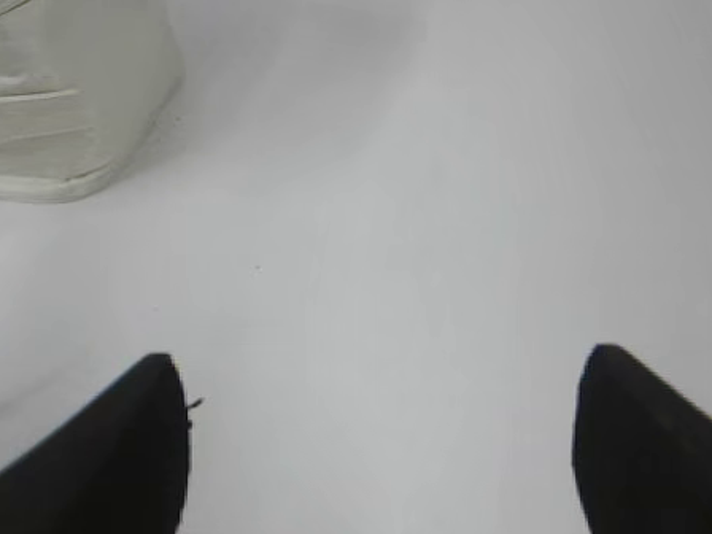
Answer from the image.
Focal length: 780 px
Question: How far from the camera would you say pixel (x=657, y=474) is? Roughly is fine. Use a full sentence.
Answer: Pixel (x=657, y=474) sits 91 mm from the camera.

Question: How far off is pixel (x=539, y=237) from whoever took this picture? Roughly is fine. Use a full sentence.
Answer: Relative to the camera, pixel (x=539, y=237) sits at a depth of 404 mm.

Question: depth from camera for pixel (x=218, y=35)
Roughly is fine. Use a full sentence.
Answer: Pixel (x=218, y=35) sits 502 mm from the camera.

